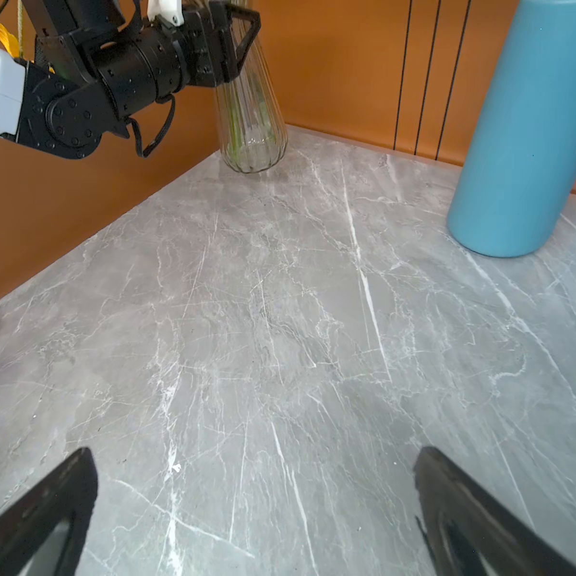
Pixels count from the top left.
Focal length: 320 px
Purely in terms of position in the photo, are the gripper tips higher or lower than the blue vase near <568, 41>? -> The gripper tips are lower in the photo.
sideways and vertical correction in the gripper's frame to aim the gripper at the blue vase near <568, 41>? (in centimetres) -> The alignment correction needed for the blue vase near <568, 41> in the gripper's own frame is 22 cm to the right and 12 cm up.
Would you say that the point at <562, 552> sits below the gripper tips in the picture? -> Yes.
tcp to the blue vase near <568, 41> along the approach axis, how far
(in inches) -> To be level with the blue vase near <568, 41>, the gripper must still advance 8 in.
